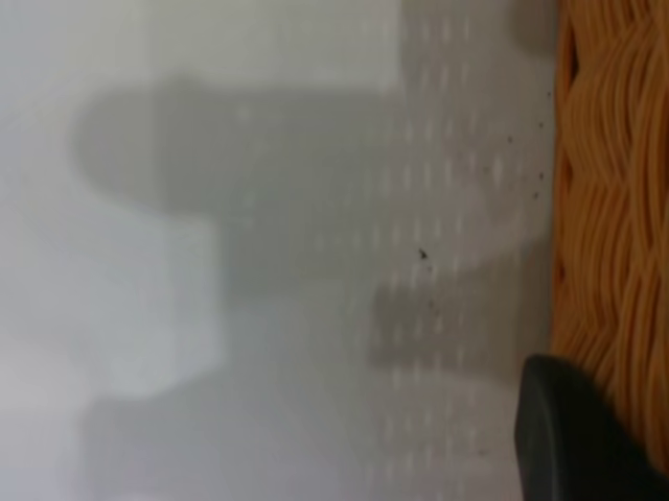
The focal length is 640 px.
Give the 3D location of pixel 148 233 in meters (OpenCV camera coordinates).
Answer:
(-0.045, -0.006, 0.149)

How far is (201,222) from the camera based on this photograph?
0.150 metres

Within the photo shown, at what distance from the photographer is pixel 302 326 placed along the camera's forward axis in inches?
6.13

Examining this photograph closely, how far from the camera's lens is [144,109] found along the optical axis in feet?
0.477

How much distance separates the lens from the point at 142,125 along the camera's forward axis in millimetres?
146

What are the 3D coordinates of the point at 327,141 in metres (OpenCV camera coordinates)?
(-0.003, -0.028, 0.151)

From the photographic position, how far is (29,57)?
143 mm

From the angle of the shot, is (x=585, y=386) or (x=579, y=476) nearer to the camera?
(x=579, y=476)

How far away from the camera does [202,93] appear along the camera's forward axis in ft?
0.481

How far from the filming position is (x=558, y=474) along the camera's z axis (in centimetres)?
8.7

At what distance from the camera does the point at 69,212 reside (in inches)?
5.75

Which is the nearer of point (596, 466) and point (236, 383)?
point (596, 466)

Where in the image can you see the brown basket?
(612, 208)

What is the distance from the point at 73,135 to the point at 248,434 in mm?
81

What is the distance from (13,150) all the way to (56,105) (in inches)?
0.55

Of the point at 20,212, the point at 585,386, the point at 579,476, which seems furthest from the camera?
the point at 20,212

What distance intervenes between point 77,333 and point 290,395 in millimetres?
52
